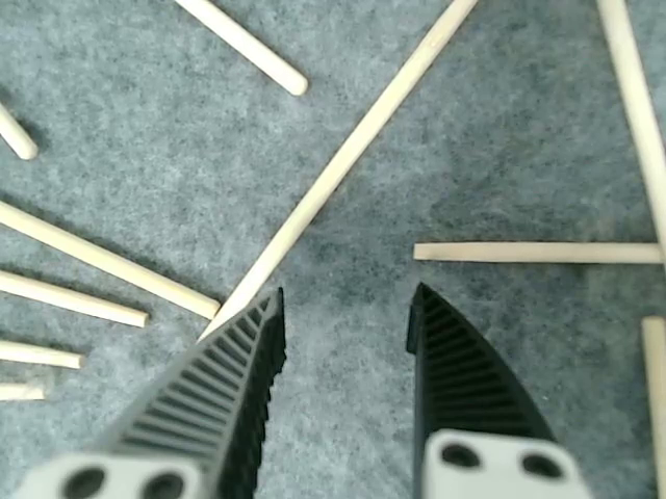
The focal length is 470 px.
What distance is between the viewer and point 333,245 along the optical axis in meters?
0.14

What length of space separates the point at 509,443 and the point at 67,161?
0.456 feet

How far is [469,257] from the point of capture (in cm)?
13.4

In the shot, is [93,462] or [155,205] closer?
[93,462]

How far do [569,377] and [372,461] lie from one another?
0.07 metres

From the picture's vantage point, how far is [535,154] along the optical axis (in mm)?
132

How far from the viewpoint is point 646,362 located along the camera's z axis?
0.440 feet

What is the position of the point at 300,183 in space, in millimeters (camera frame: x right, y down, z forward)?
(-9, -20, 138)

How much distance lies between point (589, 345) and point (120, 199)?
0.14m

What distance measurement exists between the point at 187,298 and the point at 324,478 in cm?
7.1

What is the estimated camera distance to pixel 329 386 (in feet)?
0.47

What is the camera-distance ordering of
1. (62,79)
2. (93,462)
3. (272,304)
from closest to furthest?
(93,462)
(272,304)
(62,79)

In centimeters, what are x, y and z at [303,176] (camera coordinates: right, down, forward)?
(-0.8, -2.2, 13.7)

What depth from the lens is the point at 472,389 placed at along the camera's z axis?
8.9cm

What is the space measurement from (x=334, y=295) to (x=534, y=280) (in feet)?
0.19

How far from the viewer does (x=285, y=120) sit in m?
0.14

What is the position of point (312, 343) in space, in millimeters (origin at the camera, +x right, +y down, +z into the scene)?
(-6, 28, 143)

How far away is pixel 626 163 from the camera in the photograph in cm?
13.0

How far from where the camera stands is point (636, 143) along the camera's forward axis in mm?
128

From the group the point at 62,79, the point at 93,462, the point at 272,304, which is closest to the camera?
the point at 93,462

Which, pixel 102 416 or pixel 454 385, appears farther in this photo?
pixel 102 416

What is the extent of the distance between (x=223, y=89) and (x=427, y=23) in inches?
2.36
